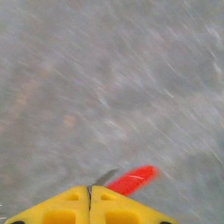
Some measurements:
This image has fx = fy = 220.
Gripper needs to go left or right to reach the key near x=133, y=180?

right

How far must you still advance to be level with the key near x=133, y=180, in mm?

128

